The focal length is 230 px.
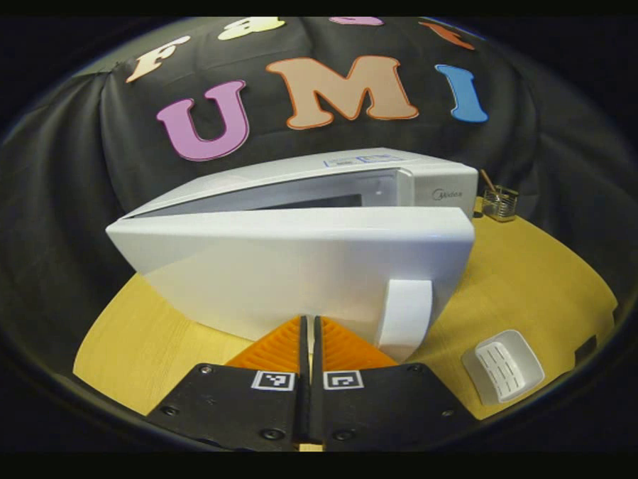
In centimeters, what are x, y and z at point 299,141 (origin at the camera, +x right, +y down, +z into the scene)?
(-4.8, -28.3, 52.4)

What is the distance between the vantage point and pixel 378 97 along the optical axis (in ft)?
1.494

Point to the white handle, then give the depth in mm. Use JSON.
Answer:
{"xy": [404, 316], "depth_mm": 106}

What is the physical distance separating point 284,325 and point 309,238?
0.070 m

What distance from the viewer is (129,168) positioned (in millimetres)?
503

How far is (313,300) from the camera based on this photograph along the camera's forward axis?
0.458 feet

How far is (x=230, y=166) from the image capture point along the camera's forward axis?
553mm

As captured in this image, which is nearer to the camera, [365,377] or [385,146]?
[365,377]

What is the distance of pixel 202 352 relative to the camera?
0.258 metres

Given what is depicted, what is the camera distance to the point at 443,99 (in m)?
0.422

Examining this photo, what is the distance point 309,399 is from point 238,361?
4.2cm

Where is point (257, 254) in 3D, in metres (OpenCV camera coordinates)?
(-0.033, 0.009, 0.121)

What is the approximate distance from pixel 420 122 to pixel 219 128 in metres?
0.534

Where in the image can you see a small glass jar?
(499,202)

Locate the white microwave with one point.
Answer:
(353, 175)

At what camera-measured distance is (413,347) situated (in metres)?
0.111

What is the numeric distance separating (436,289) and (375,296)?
36mm

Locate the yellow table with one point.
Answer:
(531, 262)

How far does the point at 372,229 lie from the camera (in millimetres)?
98

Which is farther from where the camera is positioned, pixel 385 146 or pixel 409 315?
pixel 385 146

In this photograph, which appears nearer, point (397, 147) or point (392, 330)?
point (392, 330)

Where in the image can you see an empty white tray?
[503, 366]
